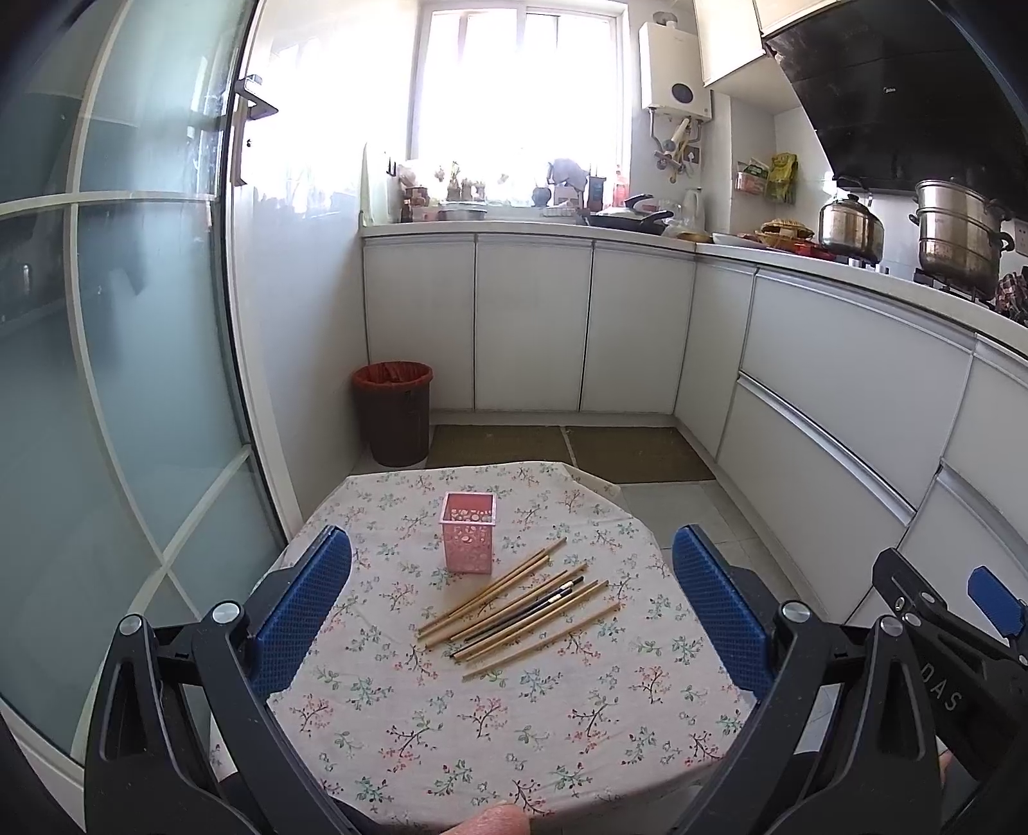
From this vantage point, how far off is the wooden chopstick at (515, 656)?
42.8 cm

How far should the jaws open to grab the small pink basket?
6.8 cm

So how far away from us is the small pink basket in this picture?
54.3 cm

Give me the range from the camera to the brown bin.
116.0 cm

